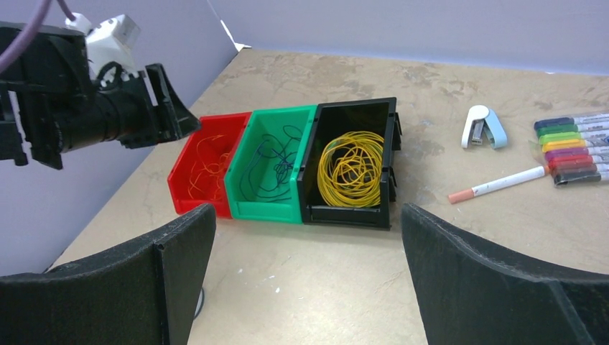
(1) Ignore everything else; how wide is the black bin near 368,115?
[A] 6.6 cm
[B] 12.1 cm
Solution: [B] 12.1 cm
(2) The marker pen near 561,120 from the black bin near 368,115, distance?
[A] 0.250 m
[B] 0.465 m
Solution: [A] 0.250 m
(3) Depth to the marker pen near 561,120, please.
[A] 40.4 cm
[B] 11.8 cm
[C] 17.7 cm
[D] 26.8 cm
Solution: [A] 40.4 cm
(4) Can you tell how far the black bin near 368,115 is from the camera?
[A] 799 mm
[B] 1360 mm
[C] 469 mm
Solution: [C] 469 mm
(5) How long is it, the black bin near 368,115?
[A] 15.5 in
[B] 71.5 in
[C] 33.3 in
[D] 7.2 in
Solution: [D] 7.2 in
